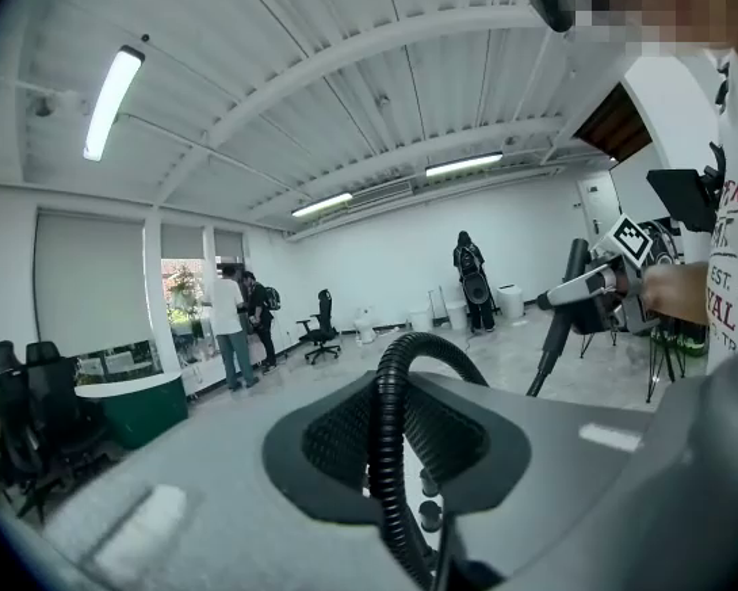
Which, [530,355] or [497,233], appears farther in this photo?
[497,233]

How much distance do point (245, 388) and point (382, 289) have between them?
3008 mm

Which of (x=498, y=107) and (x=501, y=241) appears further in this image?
(x=501, y=241)

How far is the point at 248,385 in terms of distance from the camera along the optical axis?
2668 mm

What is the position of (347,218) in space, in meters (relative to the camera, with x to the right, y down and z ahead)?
(-0.457, -1.554, 3.966)

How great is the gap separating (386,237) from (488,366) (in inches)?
120.38

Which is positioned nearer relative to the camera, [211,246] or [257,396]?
[257,396]

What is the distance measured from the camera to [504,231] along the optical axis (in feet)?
10.880

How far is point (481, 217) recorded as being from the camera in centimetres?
342.4

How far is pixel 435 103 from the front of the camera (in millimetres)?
1541

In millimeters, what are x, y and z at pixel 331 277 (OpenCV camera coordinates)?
(-863, -408, 4592)

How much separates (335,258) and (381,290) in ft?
4.193

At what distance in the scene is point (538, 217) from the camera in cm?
304.0

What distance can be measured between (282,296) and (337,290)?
3.971ft

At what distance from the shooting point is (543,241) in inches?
121.27

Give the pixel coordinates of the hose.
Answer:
(386, 472)

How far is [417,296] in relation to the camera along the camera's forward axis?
4.066 meters

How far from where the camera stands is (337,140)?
203.0cm
